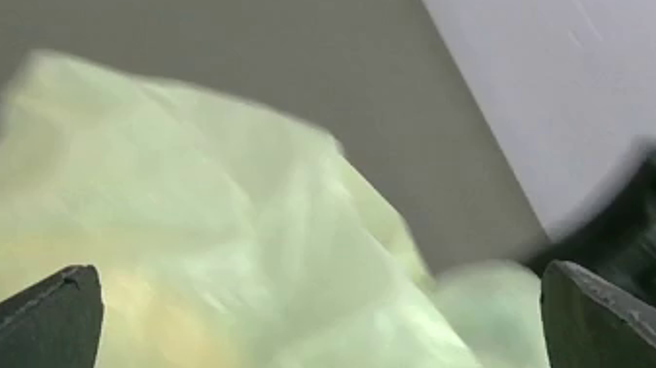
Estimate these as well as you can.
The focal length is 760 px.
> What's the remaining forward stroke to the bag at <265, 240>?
12.4 cm.
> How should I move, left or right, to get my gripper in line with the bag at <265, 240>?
Left.
